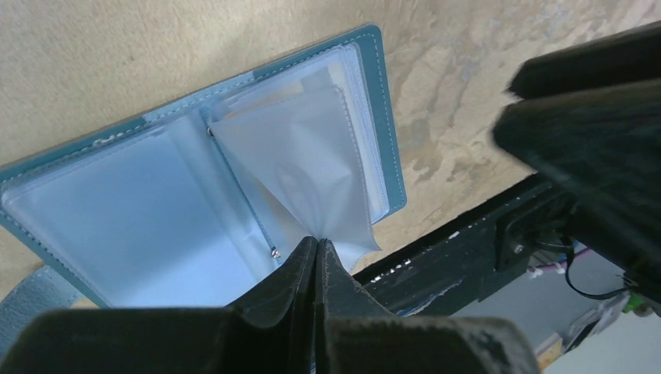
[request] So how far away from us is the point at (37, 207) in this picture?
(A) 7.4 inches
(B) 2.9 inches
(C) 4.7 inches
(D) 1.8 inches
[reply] C
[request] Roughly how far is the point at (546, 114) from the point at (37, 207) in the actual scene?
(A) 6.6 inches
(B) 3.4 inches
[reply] A
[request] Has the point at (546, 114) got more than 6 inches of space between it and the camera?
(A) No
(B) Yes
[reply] A
